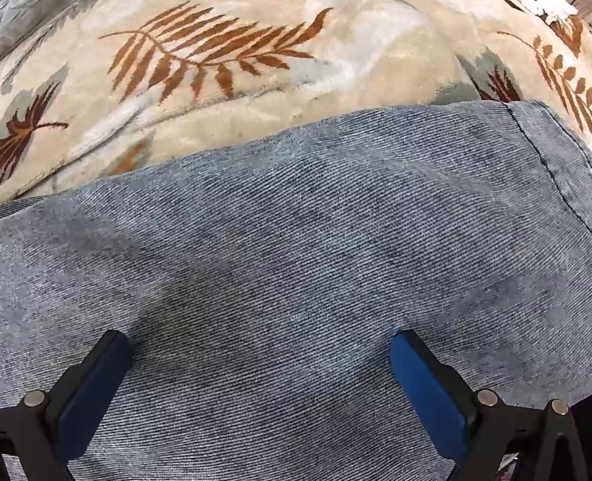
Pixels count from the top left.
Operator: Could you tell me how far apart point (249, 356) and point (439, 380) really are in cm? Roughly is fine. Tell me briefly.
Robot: Best guess: 6 cm.
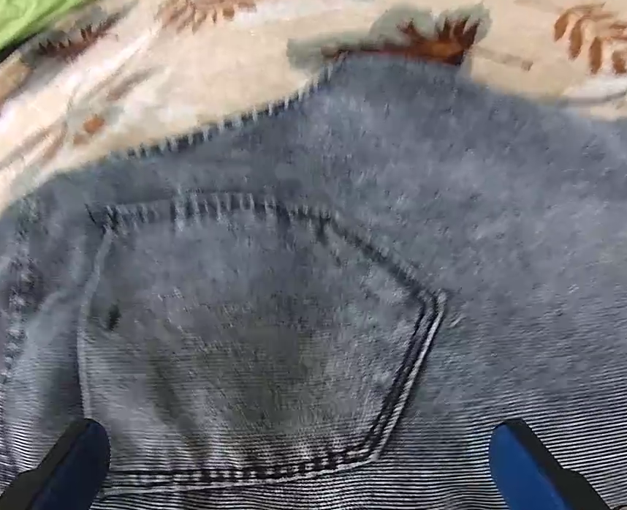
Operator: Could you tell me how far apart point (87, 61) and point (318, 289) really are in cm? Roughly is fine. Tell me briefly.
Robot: Best guess: 38 cm.
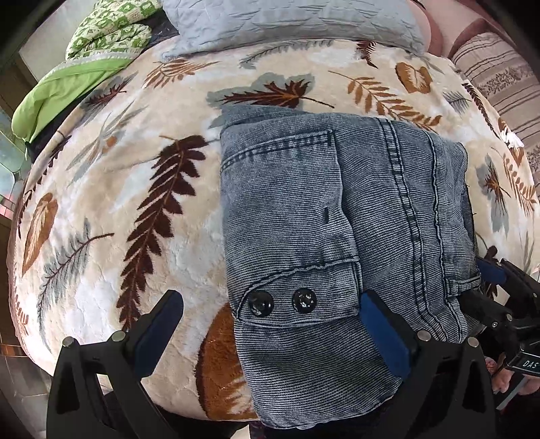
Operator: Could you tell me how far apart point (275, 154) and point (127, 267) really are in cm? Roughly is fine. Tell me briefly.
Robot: Best guess: 16 cm.
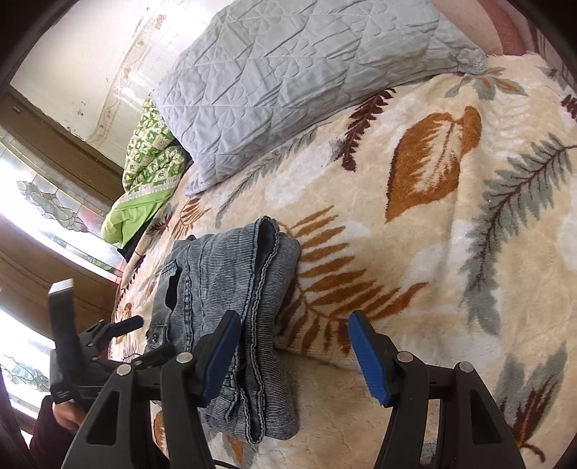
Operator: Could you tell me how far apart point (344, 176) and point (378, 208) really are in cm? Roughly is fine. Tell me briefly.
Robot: Best guess: 6 cm.
